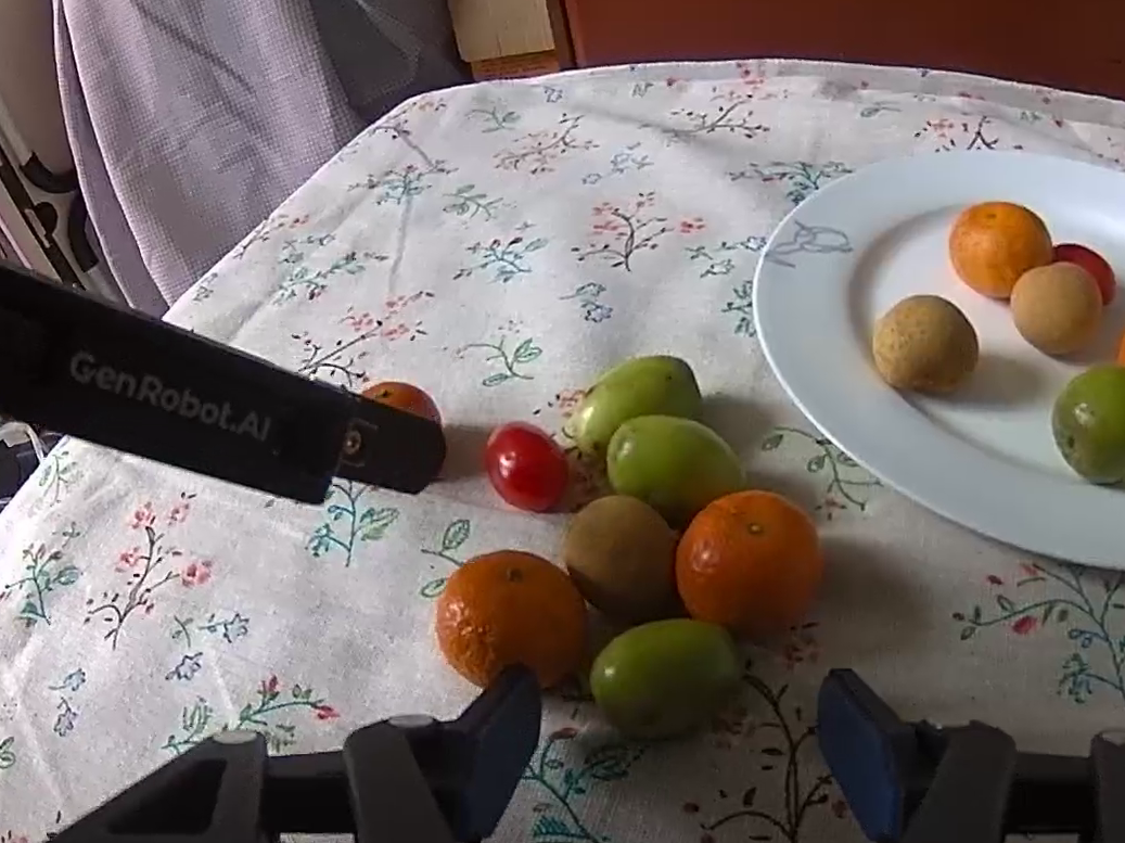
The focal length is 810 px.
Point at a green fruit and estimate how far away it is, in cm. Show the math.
Position in the image: (666, 675)
Opposite edges: (591, 693), (741, 666)
Size in the image = √((741 - 591)² + (693 - 666)²) = 152 px
Physical size ≈ 3.1 cm
Distance from the camera = focal length · physical size / size in the image = 810 · 3.1 / 152 = 16.5 cm
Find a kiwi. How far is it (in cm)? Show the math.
Position in the image: (621, 556)
Opposite edges: (561, 559), (674, 559)
Size in the image = 674 - 561 = 113 px
Physical size ≈ 2.6 cm
Distance from the camera = focal length · physical size / size in the image = 810 · 2.6 / 113 = 18.6 cm
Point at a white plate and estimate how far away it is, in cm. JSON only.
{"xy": [1014, 514], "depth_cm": 18.2}
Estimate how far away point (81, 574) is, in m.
0.218
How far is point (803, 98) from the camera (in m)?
0.349
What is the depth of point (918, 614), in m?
0.179
